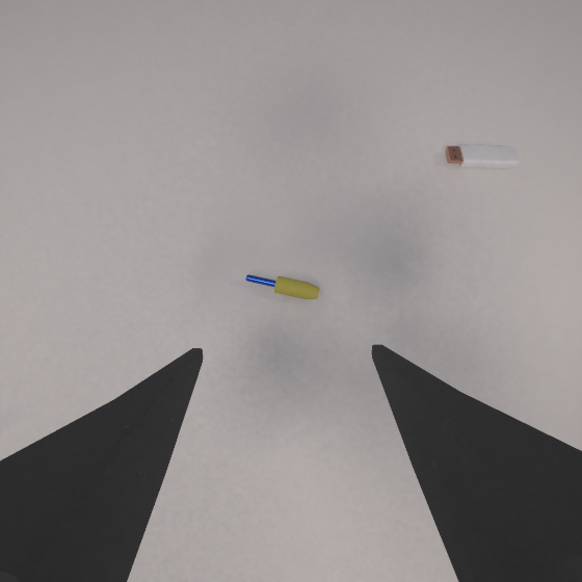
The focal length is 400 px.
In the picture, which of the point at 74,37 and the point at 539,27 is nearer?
the point at 74,37

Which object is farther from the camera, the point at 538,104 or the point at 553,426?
the point at 538,104

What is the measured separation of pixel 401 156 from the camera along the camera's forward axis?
285 mm

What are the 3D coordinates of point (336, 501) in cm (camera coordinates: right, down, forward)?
(2.1, 9.8, 18.4)

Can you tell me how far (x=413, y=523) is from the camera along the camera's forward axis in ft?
0.59

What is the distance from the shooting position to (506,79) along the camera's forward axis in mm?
327

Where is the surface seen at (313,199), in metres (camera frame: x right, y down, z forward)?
(0.015, -0.062, 0.265)

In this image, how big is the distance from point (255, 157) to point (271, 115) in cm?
4.4

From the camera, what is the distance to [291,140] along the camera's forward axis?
28.9cm

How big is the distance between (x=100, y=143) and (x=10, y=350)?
0.15 metres

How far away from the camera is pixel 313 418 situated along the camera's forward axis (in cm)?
20.1

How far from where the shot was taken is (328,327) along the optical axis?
224 mm

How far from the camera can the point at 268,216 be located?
25.8cm

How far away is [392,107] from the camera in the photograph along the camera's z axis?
0.31m

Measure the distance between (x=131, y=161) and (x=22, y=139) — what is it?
3.28 inches

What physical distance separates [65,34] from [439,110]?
320 millimetres
